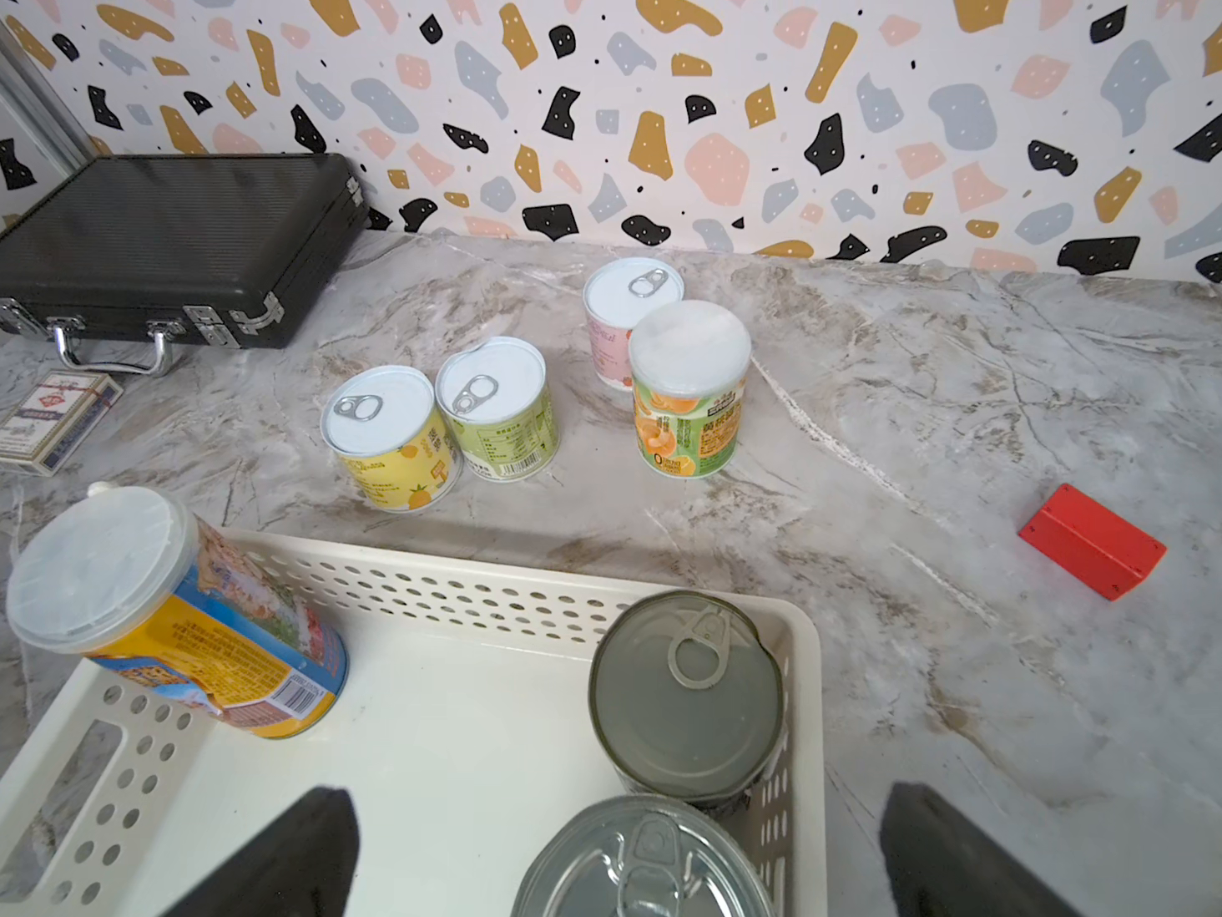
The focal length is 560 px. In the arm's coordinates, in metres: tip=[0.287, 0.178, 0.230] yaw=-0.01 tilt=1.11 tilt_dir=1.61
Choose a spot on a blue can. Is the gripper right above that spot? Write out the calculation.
Blue can: at (640, 906)
Where the gripper would land: (660, 876)
Gap right in the image: about -0.007 m
Gap up in the image: about -0.008 m
Image right, in the arm's axes = (cos(yaw), sin(yaw)) = (cos(-0.01), sin(-0.01)) = (1.000, -0.010)
Image up, in the arm's axes = (-sin(yaw), cos(yaw)) = (0.010, 1.000)
Move = gap right * image right + gap up * image up = -0.007 * (1.000, -0.010) + (-0.008) * (0.010, 1.000) = (-0.007, -0.008) m
Target = tip + move = (0.287, 0.178) + (-0.007, -0.008) = (0.280, 0.170) m
Distance to move = sqrt((-0.007)^2 + (-0.008)^2) = 0.011 m
Lined up (within 0.02 m)? 0.011 < 0.02, so yes
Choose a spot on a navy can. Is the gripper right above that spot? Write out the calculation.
Navy can: at (689, 690)
Where the gripper would land: (660, 876)
Gap right in the image: about 0.012 m
Gap up in the image: about 0.055 m
Image right, in the arm's axes = (cos(yaw), sin(yaw)) = (cos(-0.01), sin(-0.01)) = (1.000, -0.010)
Image up, in the arm's axes = (-sin(yaw), cos(yaw)) = (0.010, 1.000)
Move = gap right * image right + gap up * image up = 0.012 * (1.000, -0.010) + 0.055 * (0.010, 1.000) = (0.013, 0.055) m
Target = tip + move = (0.287, 0.178) + (0.013, 0.055) = (0.300, 0.233) m
Distance to move = sqrt(0.013^2 + 0.055^2) = 0.057 m
Lined up (within 0.02 m)? 0.057 >= 0.02, so no
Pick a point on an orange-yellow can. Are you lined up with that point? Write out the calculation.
Orange-yellow can: at (180, 620)
Where the gripper would land: (660, 876)
Gap right in the image: about -0.194 m
Gap up in the image: about 0.081 m
Image right, in the arm's axes = (cos(yaw), sin(yaw)) = (cos(-0.01), sin(-0.01)) = (1.000, -0.010)
Image up, in the arm's axes = (-sin(yaw), cos(yaw)) = (0.010, 1.000)
Move = gap right * image right + gap up * image up = -0.194 * (1.000, -0.010) + 0.081 * (0.010, 1.000) = (-0.193, 0.083) m
Target = tip + move = (0.287, 0.178) + (-0.193, 0.083) = (0.094, 0.261) m
Distance to move = sqrt((-0.193)^2 + 0.083^2) = 0.210 m
Lined up (within 0.02 m)? 0.210 >= 0.02, so no
